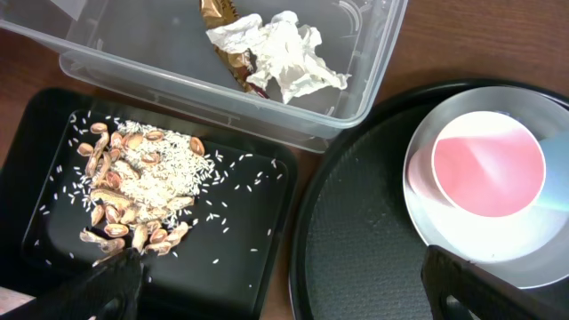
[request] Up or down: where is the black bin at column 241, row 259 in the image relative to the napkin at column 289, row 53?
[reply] Down
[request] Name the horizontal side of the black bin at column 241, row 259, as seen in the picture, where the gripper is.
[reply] Right
